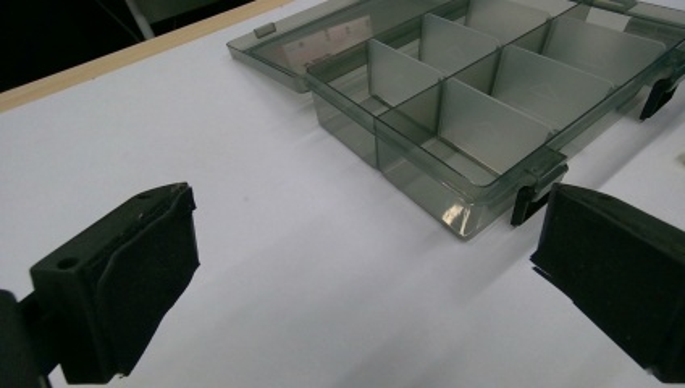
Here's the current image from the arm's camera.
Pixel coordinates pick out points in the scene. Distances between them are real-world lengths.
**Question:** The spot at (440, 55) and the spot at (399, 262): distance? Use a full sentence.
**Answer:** The spot at (440, 55) and the spot at (399, 262) sit about 15.8 cm from each other.

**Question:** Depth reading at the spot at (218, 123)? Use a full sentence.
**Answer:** The distance between the lens and the spot at (218, 123) is 25.1 cm.

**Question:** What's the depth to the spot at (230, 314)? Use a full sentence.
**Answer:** As far as I can tell, the spot at (230, 314) is 15.6 cm from the camera.

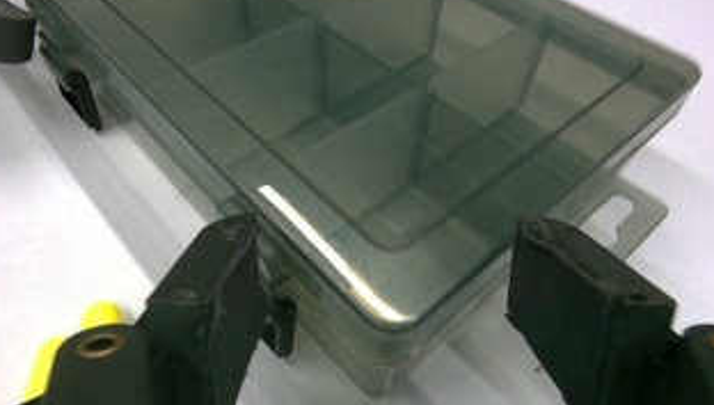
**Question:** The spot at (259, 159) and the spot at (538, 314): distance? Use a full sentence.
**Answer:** The spot at (259, 159) and the spot at (538, 314) sit about 7.2 cm from each other.

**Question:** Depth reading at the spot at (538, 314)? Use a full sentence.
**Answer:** The distance between the lens and the spot at (538, 314) is 8.8 cm.

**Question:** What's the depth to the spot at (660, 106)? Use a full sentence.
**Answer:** As far as I can tell, the spot at (660, 106) is 14.4 cm from the camera.

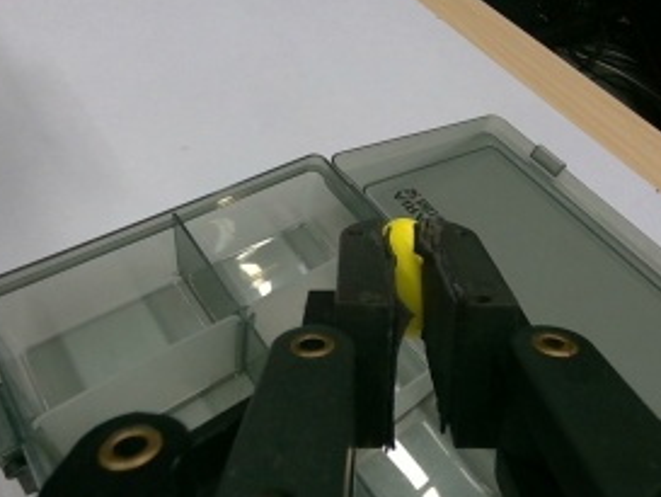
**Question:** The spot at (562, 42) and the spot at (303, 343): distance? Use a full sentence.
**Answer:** The spot at (562, 42) and the spot at (303, 343) sit about 184.4 cm from each other.

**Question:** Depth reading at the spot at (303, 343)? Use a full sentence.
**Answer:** The distance between the lens and the spot at (303, 343) is 7.3 cm.

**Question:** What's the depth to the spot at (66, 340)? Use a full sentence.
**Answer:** As far as I can tell, the spot at (66, 340) is 19.6 cm from the camera.

